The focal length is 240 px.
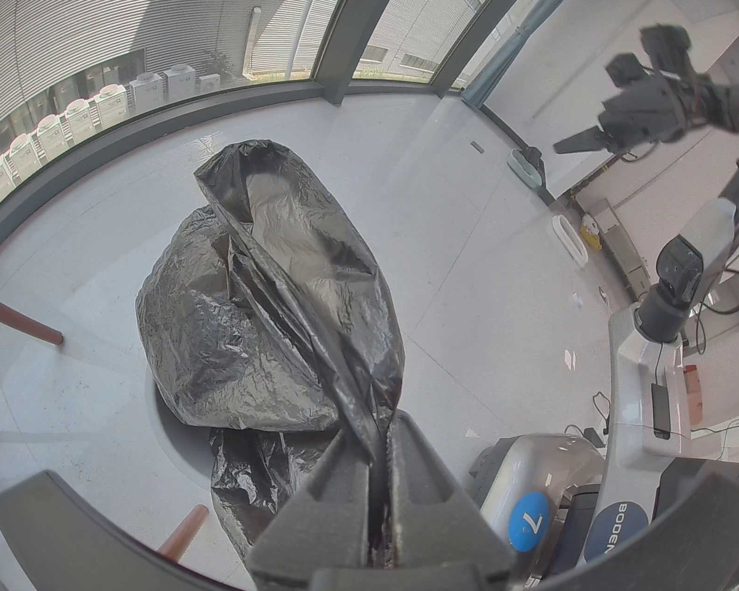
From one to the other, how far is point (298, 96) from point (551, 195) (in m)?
2.084

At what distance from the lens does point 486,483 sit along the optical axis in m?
0.311

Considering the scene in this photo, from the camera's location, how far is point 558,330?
3.161 feet

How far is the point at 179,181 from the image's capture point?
1.616ft

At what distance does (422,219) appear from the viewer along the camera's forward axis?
32.41 inches

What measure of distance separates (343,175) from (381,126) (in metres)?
0.527

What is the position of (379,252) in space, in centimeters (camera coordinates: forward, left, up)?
(68.1, -2.8, 12.1)

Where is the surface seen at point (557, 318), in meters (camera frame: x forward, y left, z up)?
(1.004, -0.927, -0.120)

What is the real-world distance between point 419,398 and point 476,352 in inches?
9.79

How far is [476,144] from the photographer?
154.3 cm

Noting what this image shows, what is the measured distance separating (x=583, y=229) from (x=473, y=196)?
2152mm

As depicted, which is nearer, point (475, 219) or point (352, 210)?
point (352, 210)

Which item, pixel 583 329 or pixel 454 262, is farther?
pixel 583 329

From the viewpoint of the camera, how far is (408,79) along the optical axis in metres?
1.435

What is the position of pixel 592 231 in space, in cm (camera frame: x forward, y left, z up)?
(205.7, -251.6, 70.9)

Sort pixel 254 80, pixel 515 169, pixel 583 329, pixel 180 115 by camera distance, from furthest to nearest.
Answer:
pixel 515 169
pixel 583 329
pixel 254 80
pixel 180 115

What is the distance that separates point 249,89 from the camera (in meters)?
0.680

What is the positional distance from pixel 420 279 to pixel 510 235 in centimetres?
74.0

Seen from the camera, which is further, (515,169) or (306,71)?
(515,169)

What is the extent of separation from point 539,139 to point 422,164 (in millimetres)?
2445

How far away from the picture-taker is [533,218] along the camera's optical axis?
1404 millimetres

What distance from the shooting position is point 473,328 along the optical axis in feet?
2.326

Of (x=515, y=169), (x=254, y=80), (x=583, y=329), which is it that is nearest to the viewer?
(x=254, y=80)
